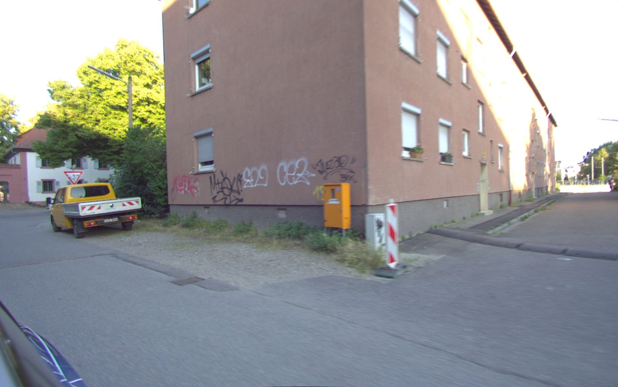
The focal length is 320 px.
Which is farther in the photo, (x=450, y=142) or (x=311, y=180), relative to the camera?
(x=450, y=142)

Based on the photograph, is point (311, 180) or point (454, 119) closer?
point (311, 180)

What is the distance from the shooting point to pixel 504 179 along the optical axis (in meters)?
18.2

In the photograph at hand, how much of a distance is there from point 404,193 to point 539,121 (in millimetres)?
32177

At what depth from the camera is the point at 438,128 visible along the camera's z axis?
10265 mm

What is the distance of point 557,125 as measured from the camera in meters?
44.8

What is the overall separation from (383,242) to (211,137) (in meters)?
7.09

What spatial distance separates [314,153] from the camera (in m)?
7.91

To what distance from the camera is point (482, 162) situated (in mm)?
14344

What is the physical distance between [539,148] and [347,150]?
33.3 metres

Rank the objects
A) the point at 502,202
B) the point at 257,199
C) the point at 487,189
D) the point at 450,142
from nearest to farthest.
1. the point at 257,199
2. the point at 450,142
3. the point at 487,189
4. the point at 502,202

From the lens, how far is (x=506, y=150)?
736 inches

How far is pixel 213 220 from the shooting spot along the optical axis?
10959mm

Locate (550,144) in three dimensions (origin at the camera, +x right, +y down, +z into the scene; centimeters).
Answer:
(3145, -590, 4101)

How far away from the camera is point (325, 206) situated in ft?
23.4

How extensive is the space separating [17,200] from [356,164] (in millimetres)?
46544

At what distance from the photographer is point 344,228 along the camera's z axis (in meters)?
6.86

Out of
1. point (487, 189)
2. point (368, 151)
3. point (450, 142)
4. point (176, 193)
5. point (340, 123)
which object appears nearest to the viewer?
point (368, 151)

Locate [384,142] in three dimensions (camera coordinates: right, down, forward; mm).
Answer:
(1860, -1126, 7421)

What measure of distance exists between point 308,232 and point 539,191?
106 feet

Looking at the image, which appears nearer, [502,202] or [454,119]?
[454,119]

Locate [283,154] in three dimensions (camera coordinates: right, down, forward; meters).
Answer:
(-0.55, -0.97, 8.57)

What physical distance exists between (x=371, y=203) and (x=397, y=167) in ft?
5.22
